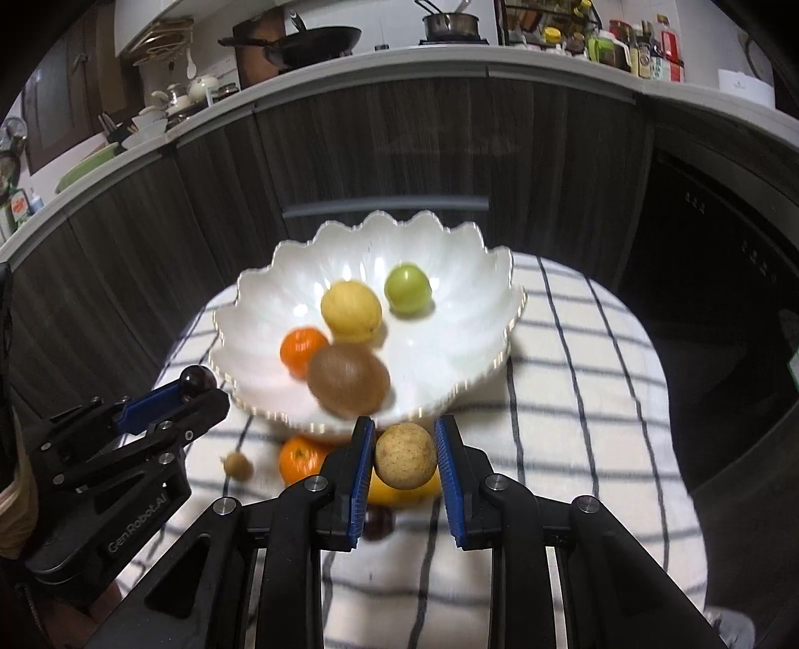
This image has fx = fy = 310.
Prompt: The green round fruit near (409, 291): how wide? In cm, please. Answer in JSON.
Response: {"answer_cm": 4.4}

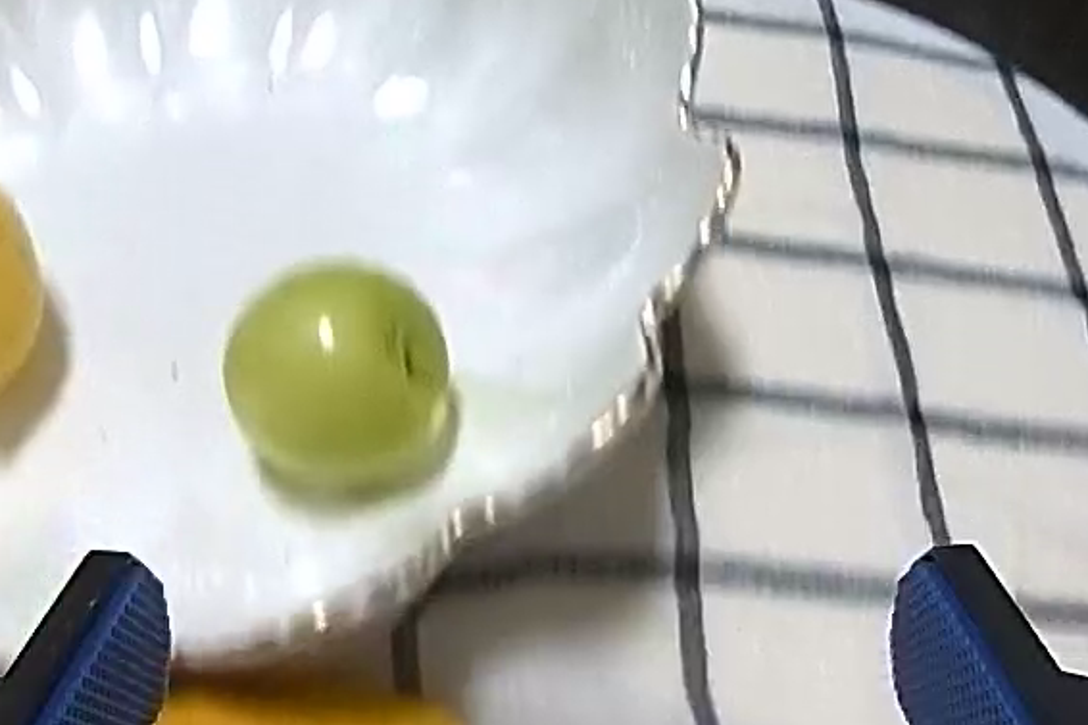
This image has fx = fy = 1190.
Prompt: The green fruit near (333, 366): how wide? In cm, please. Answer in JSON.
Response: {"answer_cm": 4.8}

